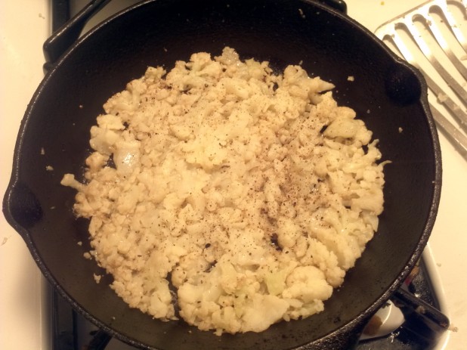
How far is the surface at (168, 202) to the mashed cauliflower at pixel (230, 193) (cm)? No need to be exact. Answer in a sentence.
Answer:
As the crow flies, the surface at (168, 202) to the mashed cauliflower at pixel (230, 193) is 4 cm.
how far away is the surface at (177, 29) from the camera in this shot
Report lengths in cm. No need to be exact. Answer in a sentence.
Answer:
In camera coordinates, the surface at (177, 29) has a depth of 42 cm.
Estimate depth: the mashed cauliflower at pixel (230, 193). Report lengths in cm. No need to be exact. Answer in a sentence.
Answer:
Along the camera's viewing axis, the mashed cauliflower at pixel (230, 193) is 39 cm out.
